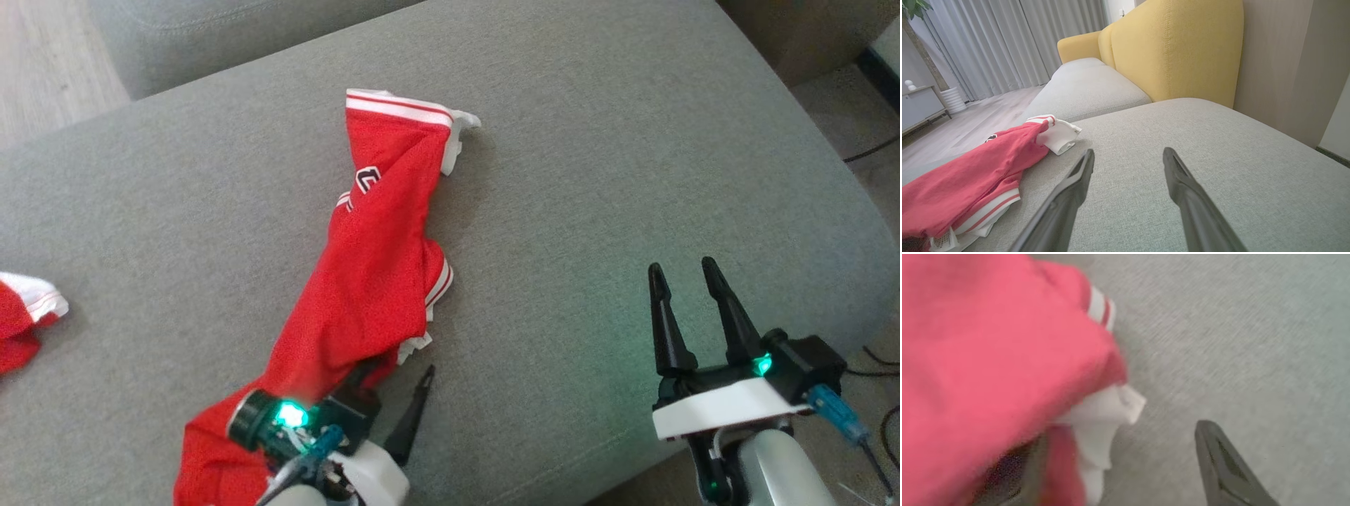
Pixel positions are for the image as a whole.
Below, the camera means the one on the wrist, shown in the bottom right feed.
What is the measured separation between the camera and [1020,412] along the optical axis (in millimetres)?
89

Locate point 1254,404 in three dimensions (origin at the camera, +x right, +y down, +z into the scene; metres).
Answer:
(0.058, 0.011, 0.169)

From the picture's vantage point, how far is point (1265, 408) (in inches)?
6.65

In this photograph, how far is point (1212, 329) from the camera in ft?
0.65

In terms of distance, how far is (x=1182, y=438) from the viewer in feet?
0.50

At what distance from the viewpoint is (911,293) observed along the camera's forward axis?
0.11 metres

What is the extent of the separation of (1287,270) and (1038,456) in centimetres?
21.6

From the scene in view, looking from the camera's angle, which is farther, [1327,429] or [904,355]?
[1327,429]

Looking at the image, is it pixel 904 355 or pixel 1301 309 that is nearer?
pixel 904 355

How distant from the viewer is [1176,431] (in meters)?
0.15

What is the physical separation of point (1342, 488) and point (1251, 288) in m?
0.13

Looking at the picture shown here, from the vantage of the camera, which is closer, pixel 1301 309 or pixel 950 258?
pixel 950 258

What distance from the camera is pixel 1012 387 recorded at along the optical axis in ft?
0.30

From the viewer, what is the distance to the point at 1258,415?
0.543 feet

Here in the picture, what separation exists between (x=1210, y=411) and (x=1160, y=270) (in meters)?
0.10

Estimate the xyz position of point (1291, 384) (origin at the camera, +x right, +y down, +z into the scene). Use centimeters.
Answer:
(7.9, 0.2, 18.0)

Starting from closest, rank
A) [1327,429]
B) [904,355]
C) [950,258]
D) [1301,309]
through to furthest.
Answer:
[904,355] → [950,258] → [1327,429] → [1301,309]

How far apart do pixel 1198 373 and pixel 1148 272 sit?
3.13 inches

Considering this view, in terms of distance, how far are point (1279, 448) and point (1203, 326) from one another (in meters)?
0.07

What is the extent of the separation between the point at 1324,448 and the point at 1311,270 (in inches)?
5.47

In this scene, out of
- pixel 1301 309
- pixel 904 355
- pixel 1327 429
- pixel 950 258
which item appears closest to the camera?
pixel 904 355

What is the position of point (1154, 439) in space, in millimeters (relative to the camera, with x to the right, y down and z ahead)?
(12, 24, 151)

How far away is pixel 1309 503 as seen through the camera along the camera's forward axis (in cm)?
14.3
